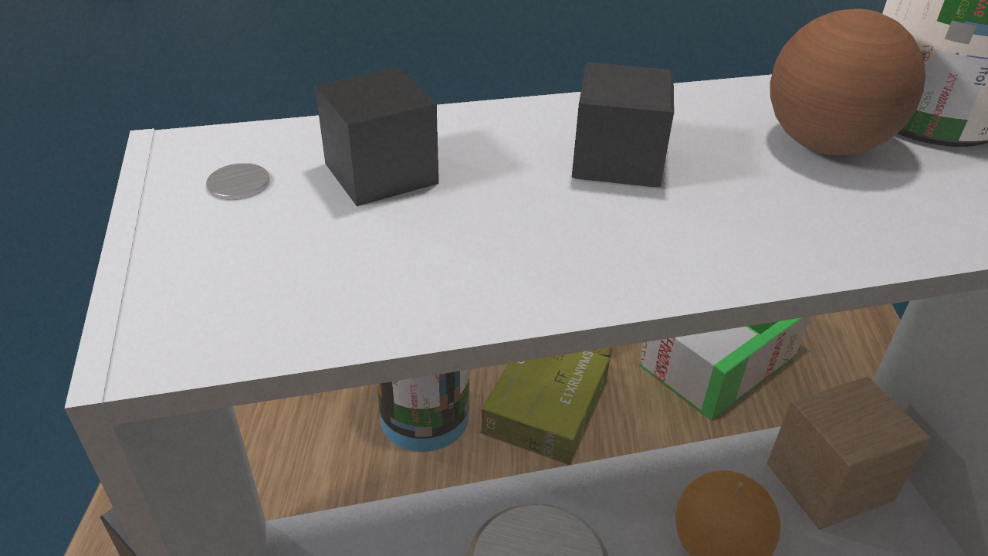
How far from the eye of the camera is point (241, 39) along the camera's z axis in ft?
8.802

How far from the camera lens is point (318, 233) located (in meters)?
0.280

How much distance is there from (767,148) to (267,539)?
38.4 cm

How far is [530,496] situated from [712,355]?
0.561 feet

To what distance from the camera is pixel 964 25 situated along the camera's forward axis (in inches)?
11.98

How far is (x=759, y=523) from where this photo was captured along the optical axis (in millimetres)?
463

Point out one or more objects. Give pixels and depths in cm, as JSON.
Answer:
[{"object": "coin", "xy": [238, 181], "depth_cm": 30.1}, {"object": "box", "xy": [546, 402], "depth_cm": 57.7}]

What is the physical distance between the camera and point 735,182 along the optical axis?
31.2 centimetres

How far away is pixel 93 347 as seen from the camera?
0.766ft

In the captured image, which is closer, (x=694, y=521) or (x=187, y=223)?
(x=187, y=223)

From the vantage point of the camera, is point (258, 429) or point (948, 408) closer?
point (948, 408)

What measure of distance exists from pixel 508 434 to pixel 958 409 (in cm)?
29.5

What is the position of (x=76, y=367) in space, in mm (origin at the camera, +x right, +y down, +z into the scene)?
(-120, 26, 227)

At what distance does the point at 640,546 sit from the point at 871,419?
0.553ft

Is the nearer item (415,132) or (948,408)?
(415,132)

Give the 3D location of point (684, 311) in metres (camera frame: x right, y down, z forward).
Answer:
(0.061, 0.011, 0.252)

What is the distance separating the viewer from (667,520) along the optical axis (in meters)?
0.524

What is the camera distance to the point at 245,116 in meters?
2.272
